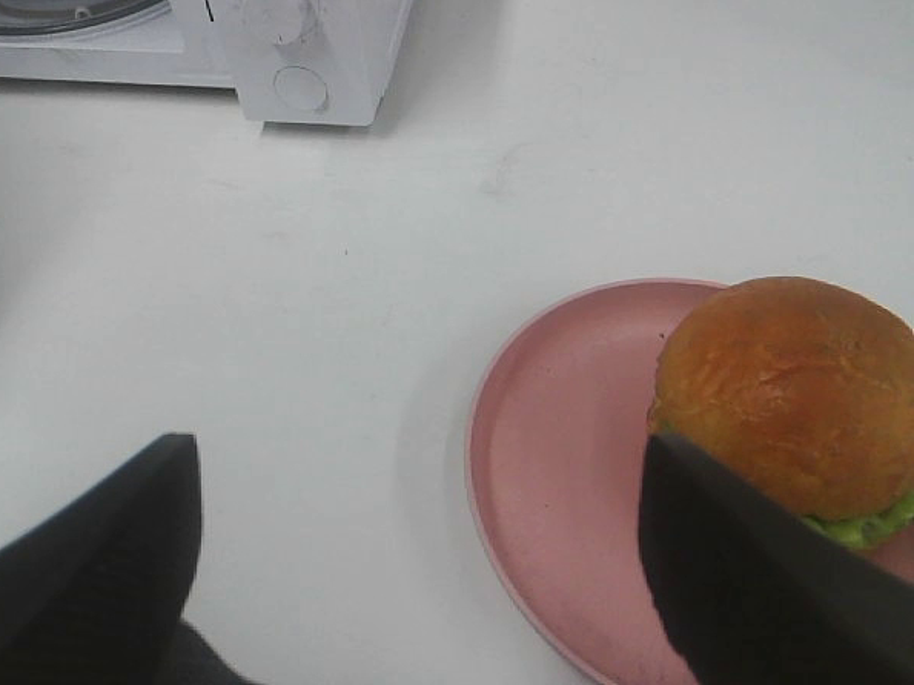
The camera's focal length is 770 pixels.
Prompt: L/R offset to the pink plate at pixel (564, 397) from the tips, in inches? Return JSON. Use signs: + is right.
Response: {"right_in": 3.1}

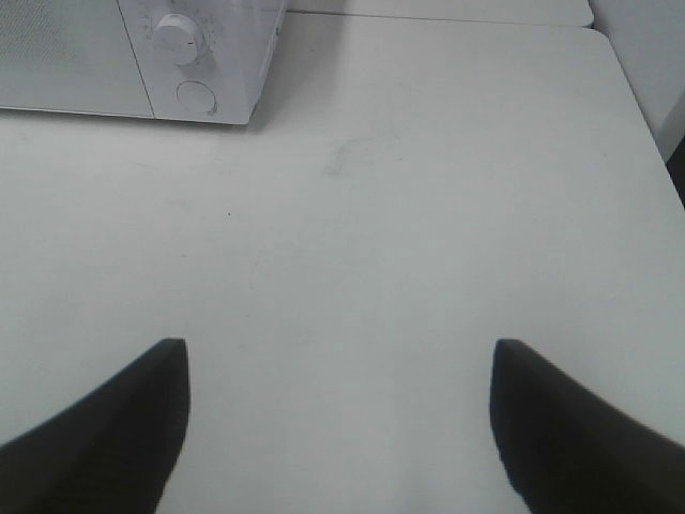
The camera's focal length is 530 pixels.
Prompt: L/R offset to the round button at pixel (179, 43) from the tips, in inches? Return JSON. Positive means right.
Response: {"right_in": -4.9}

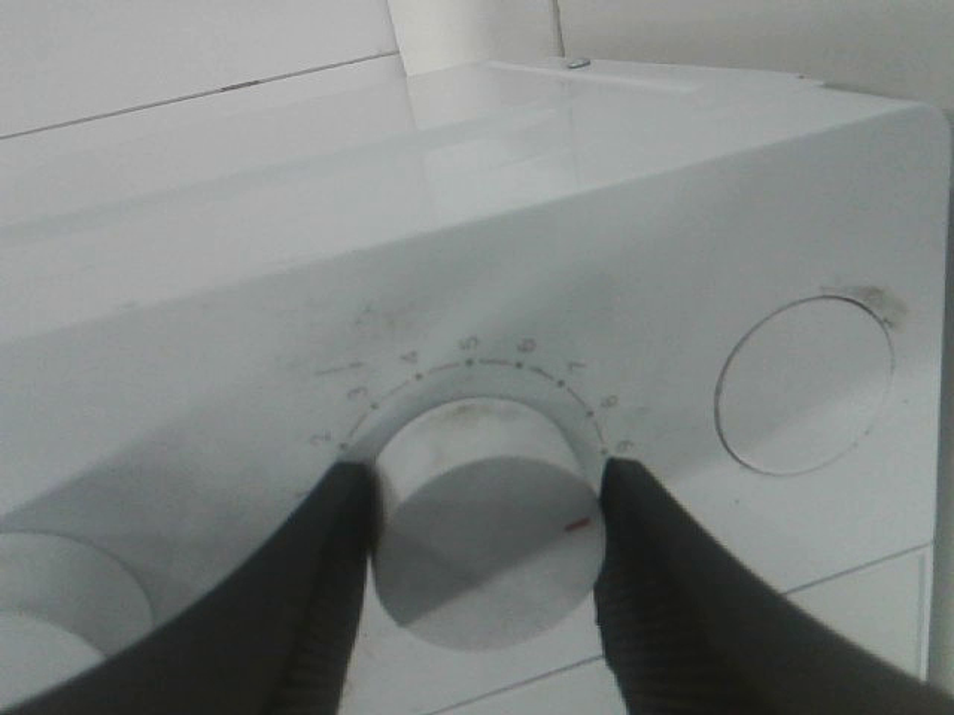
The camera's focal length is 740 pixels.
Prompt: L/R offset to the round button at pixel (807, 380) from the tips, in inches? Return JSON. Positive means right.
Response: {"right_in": 2.4}

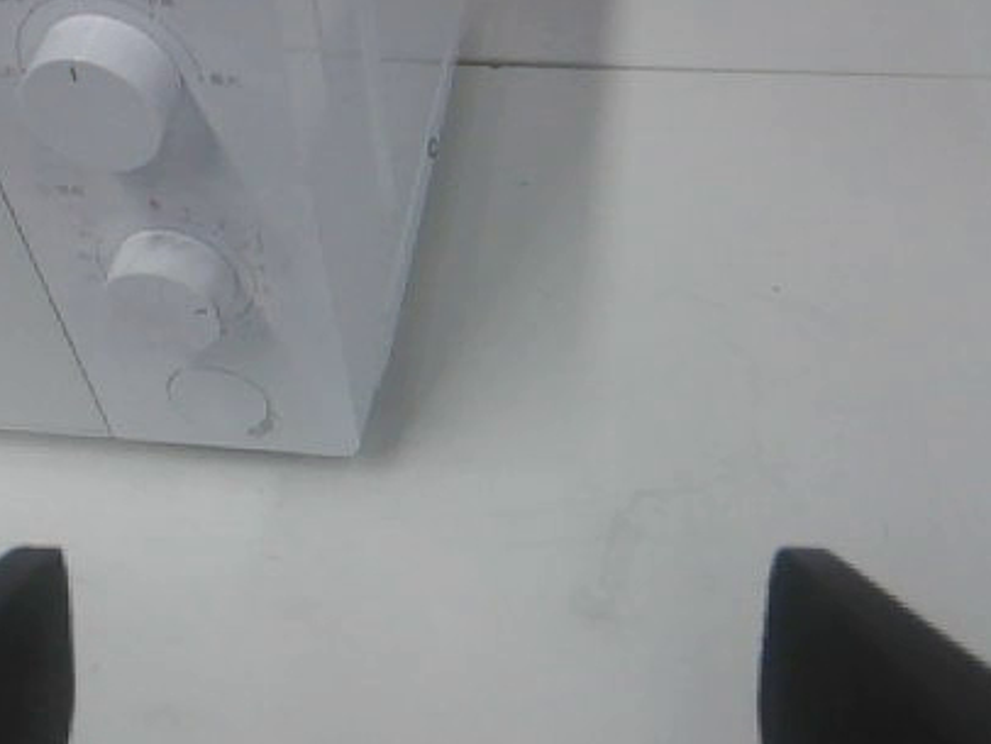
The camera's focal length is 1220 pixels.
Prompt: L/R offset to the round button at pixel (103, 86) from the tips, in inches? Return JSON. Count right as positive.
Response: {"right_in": -2.9}

